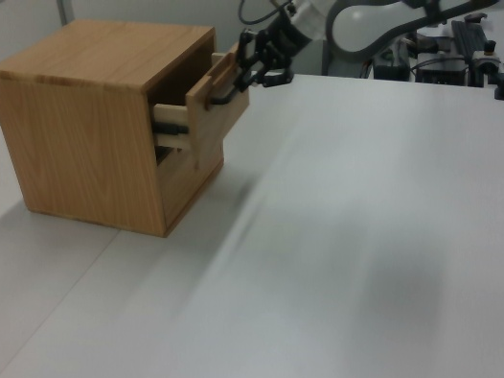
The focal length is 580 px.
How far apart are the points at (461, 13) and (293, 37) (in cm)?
29.2
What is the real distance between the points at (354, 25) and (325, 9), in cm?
12.3
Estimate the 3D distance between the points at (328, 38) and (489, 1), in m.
0.23
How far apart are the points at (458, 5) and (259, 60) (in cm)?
38.0
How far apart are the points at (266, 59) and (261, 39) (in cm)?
4.0
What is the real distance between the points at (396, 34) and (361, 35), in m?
0.05
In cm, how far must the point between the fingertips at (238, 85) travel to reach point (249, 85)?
2.7
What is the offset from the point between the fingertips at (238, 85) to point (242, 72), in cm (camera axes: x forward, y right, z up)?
-2.9, 0.8, 1.9
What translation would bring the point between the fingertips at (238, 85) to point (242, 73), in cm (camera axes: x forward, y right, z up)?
-3.3, 0.8, 1.6
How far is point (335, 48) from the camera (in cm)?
91.4
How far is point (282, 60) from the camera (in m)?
1.09
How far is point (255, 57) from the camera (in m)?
1.10
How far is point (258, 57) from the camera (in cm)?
109.6
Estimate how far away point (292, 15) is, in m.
1.01
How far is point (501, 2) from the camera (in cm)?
82.2
